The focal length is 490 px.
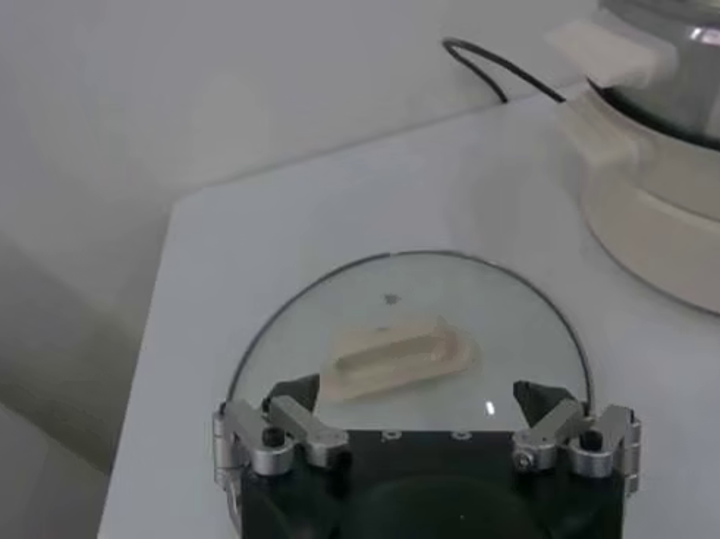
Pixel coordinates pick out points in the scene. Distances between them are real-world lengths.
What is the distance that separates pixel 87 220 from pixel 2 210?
0.089 m

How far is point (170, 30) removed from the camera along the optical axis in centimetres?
51.1

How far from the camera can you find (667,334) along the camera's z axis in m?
0.344

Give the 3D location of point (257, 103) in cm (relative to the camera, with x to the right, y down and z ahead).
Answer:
(-11.8, -19.3, 57.3)

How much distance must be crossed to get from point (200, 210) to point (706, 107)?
0.519 m

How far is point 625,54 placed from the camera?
0.268 metres

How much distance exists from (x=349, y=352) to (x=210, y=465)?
0.140m

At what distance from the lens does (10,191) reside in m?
0.588

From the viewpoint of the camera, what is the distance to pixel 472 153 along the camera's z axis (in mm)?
562

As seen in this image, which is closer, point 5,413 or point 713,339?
point 713,339

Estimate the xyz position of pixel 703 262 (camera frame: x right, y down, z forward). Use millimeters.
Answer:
(237, -5, 317)

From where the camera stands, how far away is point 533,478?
0.469 feet

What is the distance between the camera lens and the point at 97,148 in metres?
0.575

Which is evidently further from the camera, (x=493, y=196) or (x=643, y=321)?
(x=493, y=196)

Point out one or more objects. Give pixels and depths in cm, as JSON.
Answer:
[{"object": "lid", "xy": [405, 330], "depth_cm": 34.1}]

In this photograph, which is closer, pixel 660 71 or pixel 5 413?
pixel 660 71

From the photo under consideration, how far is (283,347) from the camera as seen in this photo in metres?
0.416

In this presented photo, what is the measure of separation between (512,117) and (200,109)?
0.375m
